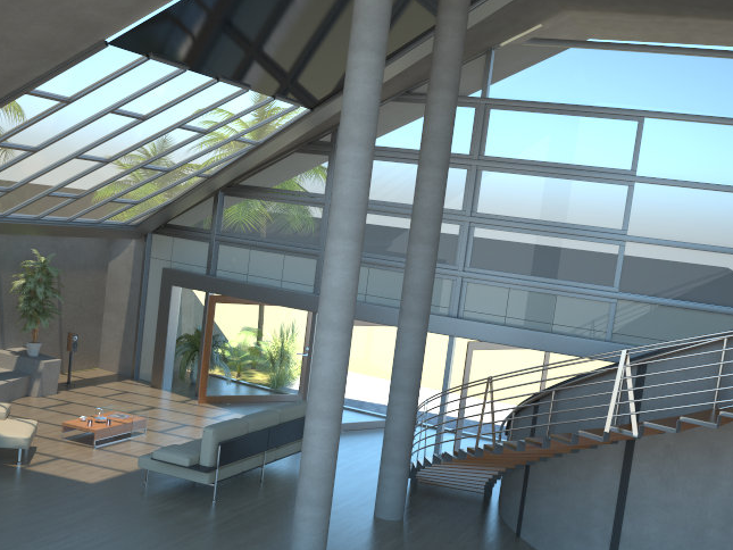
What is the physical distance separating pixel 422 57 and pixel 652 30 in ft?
12.7

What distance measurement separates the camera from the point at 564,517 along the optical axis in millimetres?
11499

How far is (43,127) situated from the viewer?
12857mm

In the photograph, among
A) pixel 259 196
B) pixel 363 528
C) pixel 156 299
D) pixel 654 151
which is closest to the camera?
pixel 363 528

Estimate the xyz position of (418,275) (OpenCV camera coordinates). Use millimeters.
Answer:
(636, 10, 12257)

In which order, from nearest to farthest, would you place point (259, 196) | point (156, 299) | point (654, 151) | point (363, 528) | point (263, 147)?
point (363, 528) < point (654, 151) < point (263, 147) < point (259, 196) < point (156, 299)

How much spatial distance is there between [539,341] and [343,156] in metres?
6.50

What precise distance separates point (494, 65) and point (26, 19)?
7.97 meters

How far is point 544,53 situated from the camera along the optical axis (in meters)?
15.7

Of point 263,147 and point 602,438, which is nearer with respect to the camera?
point 602,438

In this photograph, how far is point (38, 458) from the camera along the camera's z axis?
1332 centimetres

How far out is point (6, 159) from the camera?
13.5 m

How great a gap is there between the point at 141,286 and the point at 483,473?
9302mm

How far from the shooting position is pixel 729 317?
14.9 metres

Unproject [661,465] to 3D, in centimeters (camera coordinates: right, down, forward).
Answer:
(310, 200, 1046)

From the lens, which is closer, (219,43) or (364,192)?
(364,192)

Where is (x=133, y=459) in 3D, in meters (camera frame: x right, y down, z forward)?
(-3.22, 2.55, 13.83)

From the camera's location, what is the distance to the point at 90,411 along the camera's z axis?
16386 millimetres

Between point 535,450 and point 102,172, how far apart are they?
8207 millimetres

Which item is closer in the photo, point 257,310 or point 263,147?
point 263,147

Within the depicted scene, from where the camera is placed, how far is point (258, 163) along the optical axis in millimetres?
17794

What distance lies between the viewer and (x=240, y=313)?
60.3 feet

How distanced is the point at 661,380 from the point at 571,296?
16.7 ft
